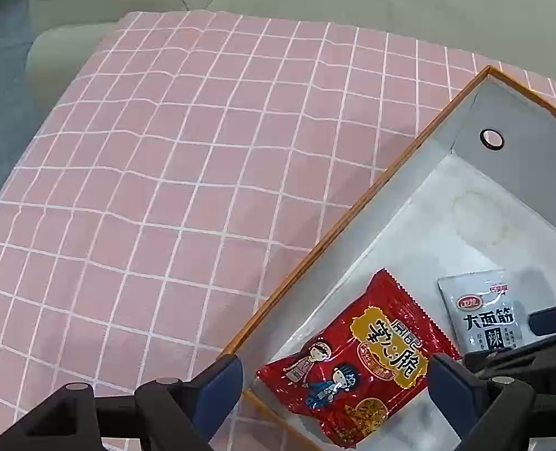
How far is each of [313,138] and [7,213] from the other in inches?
12.35

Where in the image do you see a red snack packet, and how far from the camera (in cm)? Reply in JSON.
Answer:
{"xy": [360, 365], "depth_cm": 25.2}

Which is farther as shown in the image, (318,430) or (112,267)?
(112,267)

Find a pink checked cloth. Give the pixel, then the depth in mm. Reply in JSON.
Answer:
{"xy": [155, 181], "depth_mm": 360}

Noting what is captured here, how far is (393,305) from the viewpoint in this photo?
269 mm

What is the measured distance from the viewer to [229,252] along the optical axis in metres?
0.324

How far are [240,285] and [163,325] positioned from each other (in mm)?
66

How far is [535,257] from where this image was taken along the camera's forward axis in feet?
1.019

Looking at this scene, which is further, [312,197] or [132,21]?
[132,21]

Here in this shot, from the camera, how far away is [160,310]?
304 millimetres

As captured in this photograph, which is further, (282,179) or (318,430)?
(282,179)

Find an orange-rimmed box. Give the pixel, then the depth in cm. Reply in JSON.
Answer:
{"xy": [333, 237], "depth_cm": 21.1}

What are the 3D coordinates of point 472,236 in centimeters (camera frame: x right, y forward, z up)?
(16.3, 32.4, -0.7)

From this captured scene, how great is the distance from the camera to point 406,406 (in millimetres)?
262

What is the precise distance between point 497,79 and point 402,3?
0.981 ft

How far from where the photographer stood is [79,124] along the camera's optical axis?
403mm

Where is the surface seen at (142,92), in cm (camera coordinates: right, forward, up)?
(-14.9, 41.9, 14.5)

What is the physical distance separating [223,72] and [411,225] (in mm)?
256

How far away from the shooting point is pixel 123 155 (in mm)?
377

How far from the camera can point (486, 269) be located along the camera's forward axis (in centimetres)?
30.9
